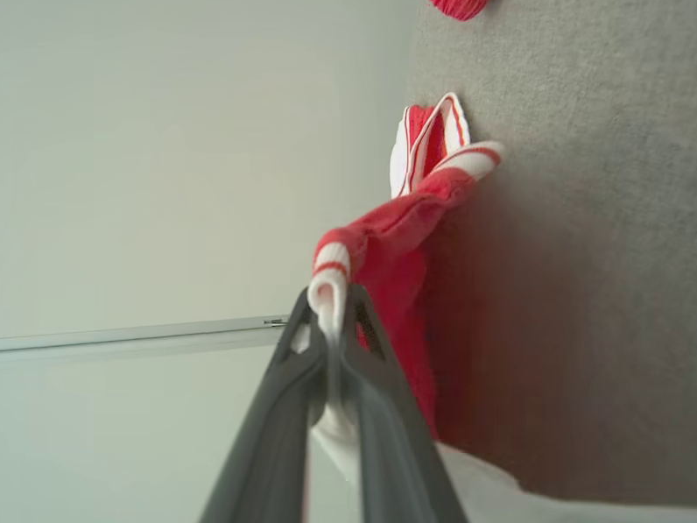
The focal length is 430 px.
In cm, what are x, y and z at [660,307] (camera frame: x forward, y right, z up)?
(13.8, 9.5, -1.4)

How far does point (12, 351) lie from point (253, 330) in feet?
1.374

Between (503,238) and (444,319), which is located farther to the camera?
(444,319)

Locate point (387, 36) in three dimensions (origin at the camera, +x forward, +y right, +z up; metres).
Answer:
(0.606, 0.054, 0.313)

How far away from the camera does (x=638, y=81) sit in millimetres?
137

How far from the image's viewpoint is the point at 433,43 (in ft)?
0.850

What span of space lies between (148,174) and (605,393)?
63.2cm

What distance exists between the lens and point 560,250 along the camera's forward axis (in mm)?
174

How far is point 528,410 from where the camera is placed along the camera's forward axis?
200 millimetres

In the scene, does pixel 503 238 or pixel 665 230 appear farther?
pixel 503 238

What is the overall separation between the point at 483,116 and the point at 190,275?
607 millimetres

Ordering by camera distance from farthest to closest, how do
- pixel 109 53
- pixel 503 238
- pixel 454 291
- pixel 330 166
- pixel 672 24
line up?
pixel 330 166, pixel 109 53, pixel 454 291, pixel 503 238, pixel 672 24

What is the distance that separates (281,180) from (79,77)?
1.012 feet

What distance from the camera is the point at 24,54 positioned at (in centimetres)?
52.9

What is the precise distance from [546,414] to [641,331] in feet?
0.202

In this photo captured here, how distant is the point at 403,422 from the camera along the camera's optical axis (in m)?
0.065

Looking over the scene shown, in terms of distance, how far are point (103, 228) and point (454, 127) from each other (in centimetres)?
59.8

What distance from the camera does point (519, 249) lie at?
19.7 centimetres

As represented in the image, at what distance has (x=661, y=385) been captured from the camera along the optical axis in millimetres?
140

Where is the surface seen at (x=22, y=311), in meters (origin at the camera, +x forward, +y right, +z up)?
(0.680, -0.544, -0.084)

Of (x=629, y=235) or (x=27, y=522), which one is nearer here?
(x=629, y=235)

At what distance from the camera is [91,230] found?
0.645 metres

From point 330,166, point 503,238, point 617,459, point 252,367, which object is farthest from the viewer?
point 252,367
